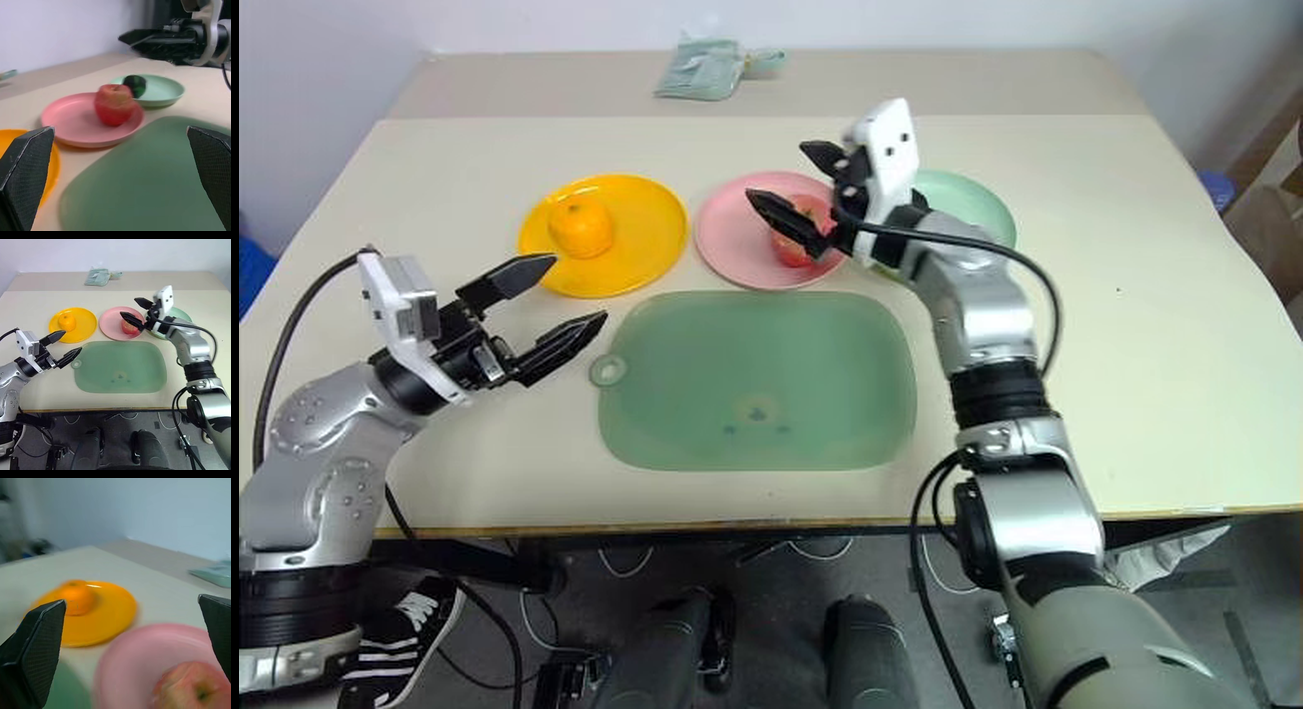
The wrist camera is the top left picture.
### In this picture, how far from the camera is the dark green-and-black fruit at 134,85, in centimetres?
about 44.4 cm

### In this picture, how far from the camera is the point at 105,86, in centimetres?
about 35.3 cm

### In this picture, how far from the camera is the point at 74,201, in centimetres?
about 21.0 cm

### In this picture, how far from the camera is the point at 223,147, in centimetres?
about 7.5 cm

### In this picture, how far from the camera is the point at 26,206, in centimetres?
about 6.5 cm

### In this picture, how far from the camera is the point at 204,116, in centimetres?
about 40.4 cm

